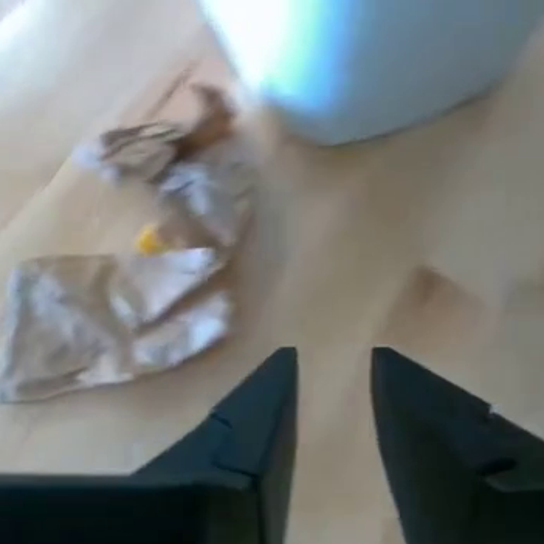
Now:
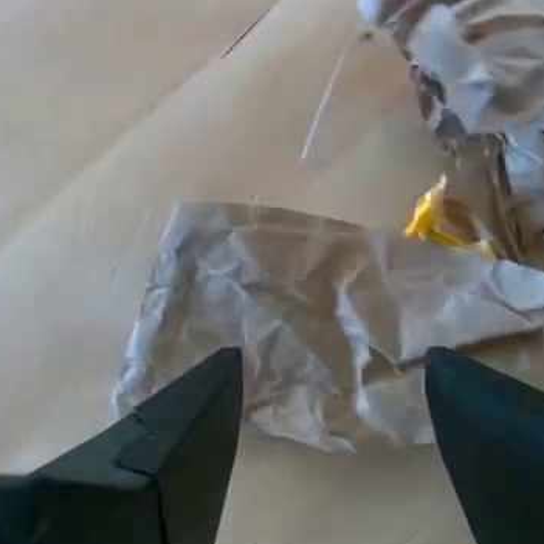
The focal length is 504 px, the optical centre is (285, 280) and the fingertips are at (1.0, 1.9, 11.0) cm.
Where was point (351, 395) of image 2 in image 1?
[131, 349]
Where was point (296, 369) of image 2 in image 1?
[98, 343]
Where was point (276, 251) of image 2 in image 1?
[69, 278]
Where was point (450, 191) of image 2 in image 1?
[160, 226]
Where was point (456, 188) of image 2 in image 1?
[165, 224]
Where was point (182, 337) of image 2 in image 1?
[28, 340]
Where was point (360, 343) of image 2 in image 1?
[130, 318]
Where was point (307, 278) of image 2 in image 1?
[90, 288]
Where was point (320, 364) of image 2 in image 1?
[110, 337]
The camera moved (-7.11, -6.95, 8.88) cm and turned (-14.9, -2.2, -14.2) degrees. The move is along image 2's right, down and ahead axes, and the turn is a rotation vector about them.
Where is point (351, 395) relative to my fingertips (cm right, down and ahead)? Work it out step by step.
Match in image 1: (131, 349)
Lens distortion: small
Corrected for the turn = (131, 349) rotated by (14.9, 2.2, 14.2) degrees = (155, 181)
Parallax in y = 181 - 395 = -214 px
Pixels from centre = 181 - 280 = -99 px
Depth = (focal length × move down - pixels from centre × move ahead) / parallax = (504 × (-6.95) - (-99) × 8.88) / (-214) = (-3502.8 - (-879.12)) / (-214) = -2623.68 / (-214) = 12.3 cm
Right of the camera = (x - centre x) × depth / focal length = (351 - 285) × 12.3 / 504 = 1.6 cm
Down from the camera = (y - centre y) × depth / focal length = (395 - 280) × 12.3 / 504 = 2.8 cm
Offset = (right, down, depth) - fingertips = (1.6, 2.8, 12.3) - (1.0, 1.9, 11.0) = (0.6, 0.9, 1.3) cm
Would closing now pinch that exact spot? maybe
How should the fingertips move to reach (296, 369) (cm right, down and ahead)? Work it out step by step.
Match in image 1: (98, 343)
Lens distortion: small
Corrected for the turn = (98, 343) rotated by (14.9, 2.2, 14.2) degrees = (124, 167)
Parallax in y = 167 - 369 = -202 px
Pixels from centre = 167 - 280 = -113 px
Depth = (focal length × move down - pixels from centre × move ahead) / parallax = (504 × (-6.95) - (-113) × 8.88) / (-202) = (-3502.8 - (-1003.44)) / (-202) = -2499.36 / (-202) = 12.4 cm
Right of the camera = (x - centre x) × depth / focal length = (296 - 285) × 12.4 / 504 = 0.3 cm
Down from the camera = (y - centre y) × depth / focal length = (369 - 280) × 12.4 / 504 = 2.2 cm
Offset = (right, down, depth) - fingertips = (0.3, 2.2, 12.4) - (1.0, 1.9, 11.0) = (-0.7, 0.3, 1.4) cm
Would closing now pinch that exact spot? maybe
